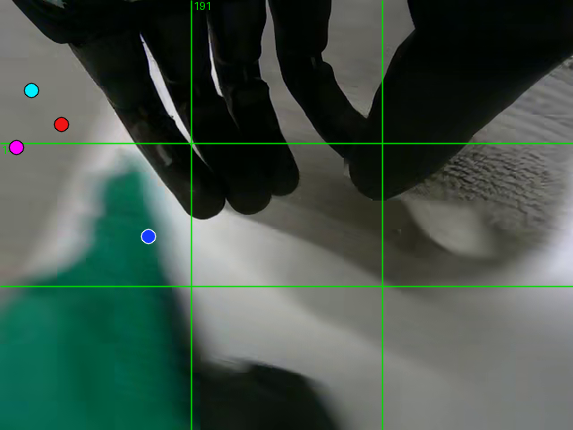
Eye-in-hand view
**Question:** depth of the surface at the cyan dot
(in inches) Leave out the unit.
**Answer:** 20.1

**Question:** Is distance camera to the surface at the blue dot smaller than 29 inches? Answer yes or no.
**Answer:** yes

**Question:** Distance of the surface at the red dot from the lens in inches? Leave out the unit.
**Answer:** 21.5

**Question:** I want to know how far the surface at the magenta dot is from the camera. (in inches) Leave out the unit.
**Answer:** 20.3

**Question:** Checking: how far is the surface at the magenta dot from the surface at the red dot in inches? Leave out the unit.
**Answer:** 2.8

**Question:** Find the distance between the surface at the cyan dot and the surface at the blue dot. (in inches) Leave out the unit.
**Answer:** 14.7

